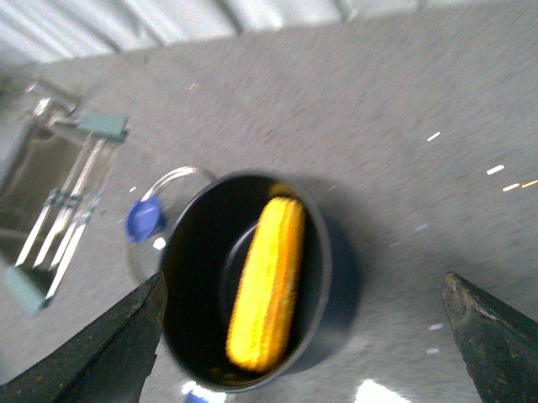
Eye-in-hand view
To point straight at the corn seen at (265, 285), the robot's hand shifts in its camera picture down.
To be level with the pot seen at (323, 243), the gripper must still advance 4 inches.
Measured sideways from the fingers, the position of the pot seen at (323, 243) is 1 inch to the right.
